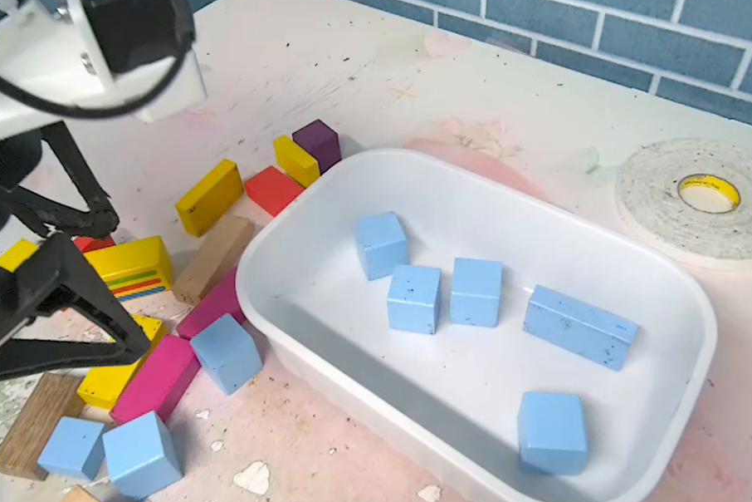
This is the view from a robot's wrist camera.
Which way should a virtual pan shift the view, right or left, so that the tape roll near [713, 208] drifts toward the edge?
Answer: Left.
Suppose a hand passes sideways just in front of the lens, blocking the tape roll near [713, 208] earlier than the blue cube near [552, 429]. From which side, left or right, did it enter?
Answer: Right.
Suppose the image is rotated 180 degrees. Which of the tape roll near [713, 208] or the blue cube near [552, 429] would end up nearer the bottom edge?
Answer: The tape roll.
If a hook dragged the blue cube near [552, 429] horizontally until it reached the nearer side edge of the picture, would it move right or left?
Answer: Right.
